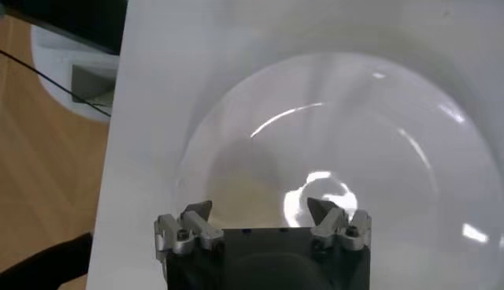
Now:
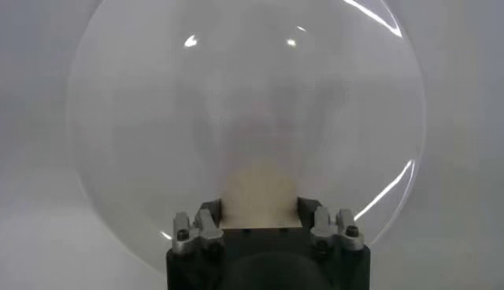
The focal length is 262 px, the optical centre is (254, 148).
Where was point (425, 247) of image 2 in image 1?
out of view
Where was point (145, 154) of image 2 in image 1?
hidden
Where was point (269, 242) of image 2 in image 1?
on the gripper
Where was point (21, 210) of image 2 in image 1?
[124, 255]
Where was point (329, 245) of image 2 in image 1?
on the gripper
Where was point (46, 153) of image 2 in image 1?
[148, 212]
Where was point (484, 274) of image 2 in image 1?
out of view
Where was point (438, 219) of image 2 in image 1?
out of view
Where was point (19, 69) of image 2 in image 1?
[137, 140]
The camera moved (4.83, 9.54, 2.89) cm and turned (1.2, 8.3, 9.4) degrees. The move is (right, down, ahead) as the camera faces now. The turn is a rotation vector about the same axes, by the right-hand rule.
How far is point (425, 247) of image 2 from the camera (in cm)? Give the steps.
Same point in image 1: out of view, so can't triangulate
Depth ≈ 25.2 cm
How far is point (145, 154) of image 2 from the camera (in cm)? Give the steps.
Same point in image 1: hidden, so can't triangulate
Depth ≈ 23.6 cm
